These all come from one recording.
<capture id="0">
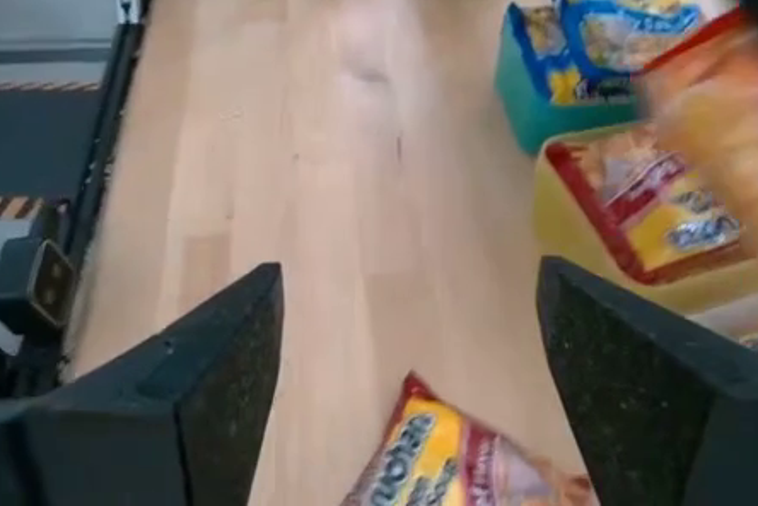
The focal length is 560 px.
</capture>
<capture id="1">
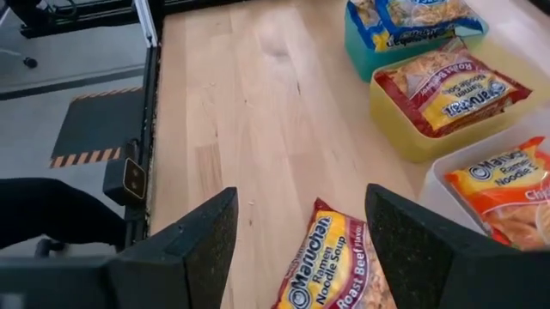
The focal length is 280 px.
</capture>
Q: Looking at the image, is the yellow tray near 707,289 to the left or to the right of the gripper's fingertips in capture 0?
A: right
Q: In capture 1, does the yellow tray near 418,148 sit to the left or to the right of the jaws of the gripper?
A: right
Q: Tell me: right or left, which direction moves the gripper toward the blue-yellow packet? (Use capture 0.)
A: right
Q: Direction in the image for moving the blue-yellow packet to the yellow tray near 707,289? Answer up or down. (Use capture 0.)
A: down
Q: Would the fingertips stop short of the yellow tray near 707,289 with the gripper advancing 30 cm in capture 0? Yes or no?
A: no
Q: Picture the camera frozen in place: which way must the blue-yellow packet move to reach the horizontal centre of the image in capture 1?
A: left
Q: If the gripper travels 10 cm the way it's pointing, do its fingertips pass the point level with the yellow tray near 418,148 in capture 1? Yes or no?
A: no
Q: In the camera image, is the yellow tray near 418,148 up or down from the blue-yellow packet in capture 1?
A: down
